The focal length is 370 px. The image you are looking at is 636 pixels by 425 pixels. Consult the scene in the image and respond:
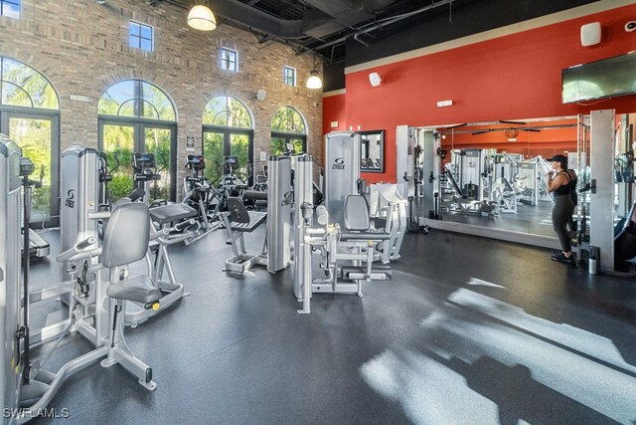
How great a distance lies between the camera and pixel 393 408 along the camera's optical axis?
2.06m

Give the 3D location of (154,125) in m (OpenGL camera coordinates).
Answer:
(-3.80, 2.01, -8.52)

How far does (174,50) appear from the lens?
343 inches

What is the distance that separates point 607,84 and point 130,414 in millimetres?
6681

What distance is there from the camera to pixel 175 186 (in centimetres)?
898

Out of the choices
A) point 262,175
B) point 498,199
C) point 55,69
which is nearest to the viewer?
point 55,69

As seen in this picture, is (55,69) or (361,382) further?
(55,69)

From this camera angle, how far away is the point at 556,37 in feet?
20.0

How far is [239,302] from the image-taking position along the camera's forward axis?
3.68 m

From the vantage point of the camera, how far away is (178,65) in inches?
345

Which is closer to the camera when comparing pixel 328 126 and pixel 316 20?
pixel 316 20

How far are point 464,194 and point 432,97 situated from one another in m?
2.37

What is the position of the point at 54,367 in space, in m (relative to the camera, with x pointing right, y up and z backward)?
(-1.76, -1.03, -2.45)

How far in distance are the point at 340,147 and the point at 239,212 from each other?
1.73m

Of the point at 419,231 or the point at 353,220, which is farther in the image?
the point at 419,231

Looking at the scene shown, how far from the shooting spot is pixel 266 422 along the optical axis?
1941 millimetres

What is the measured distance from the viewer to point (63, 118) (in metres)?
7.16

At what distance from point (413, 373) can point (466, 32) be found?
280 inches

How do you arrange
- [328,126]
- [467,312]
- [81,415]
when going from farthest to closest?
[328,126] → [467,312] → [81,415]

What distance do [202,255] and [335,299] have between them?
2647 mm

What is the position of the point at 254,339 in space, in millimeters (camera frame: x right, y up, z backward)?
(-494, -996, -2873)

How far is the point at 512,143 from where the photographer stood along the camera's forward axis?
729 cm

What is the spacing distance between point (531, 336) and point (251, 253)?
12.7ft
